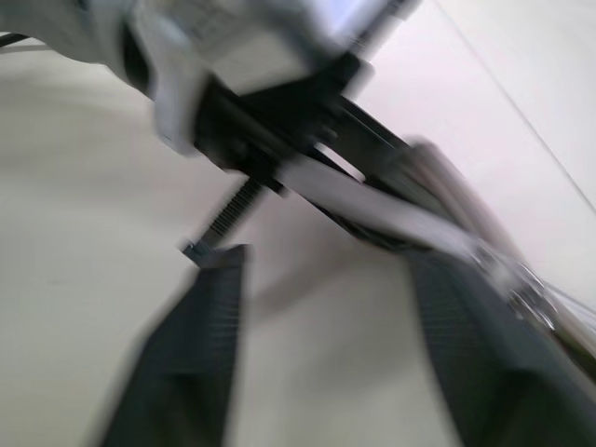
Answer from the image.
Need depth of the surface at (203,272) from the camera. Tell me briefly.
I'd estimate 3.3 in.
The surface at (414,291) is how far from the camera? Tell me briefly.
I'd say 3.4 in.
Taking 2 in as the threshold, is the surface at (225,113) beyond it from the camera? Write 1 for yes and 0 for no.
1
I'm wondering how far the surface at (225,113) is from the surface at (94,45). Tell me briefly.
Around 2.3 in.
